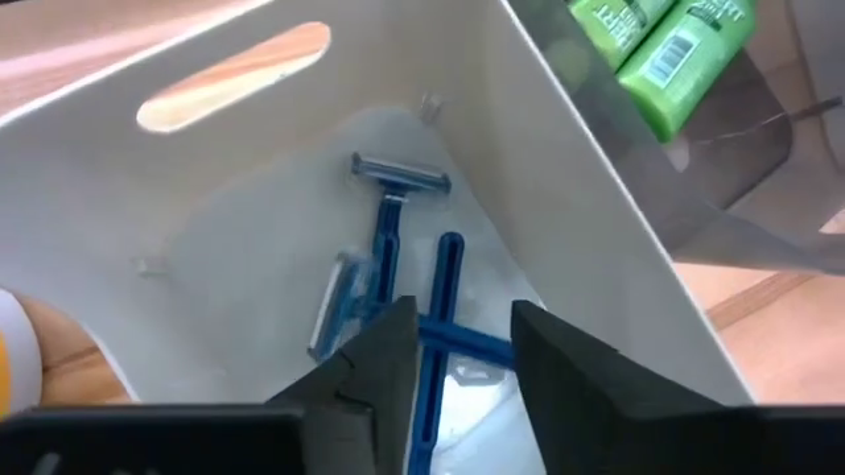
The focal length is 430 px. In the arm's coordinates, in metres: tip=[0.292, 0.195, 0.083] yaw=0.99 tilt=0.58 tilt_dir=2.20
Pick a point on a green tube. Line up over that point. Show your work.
Green tube: at (670, 71)
Spot straight below the gripper: (413, 319)
Gap right in the image ≈ 0.100 m
Gap up in the image ≈ 0.101 m
Image right, in the arm's axes = (cos(yaw), sin(yaw)) = (cos(0.99), sin(0.99)) = (0.549, 0.836)
Image up, in the arm's axes = (-sin(yaw), cos(yaw)) = (-0.836, 0.549)
Move = gap right × image right + gap up × image up = 0.100 × (0.549, 0.836) + 0.101 × (-0.836, 0.549) = (-0.030, 0.139) m
Goal = tip + move = (0.292, 0.195) + (-0.030, 0.139) = (0.262, 0.334) m
Distance to move = √((-0.030)² + 0.139²) = 0.142 m
Lined up before the move (within 0.02 m)? 0.142 ≥ 0.02, so no
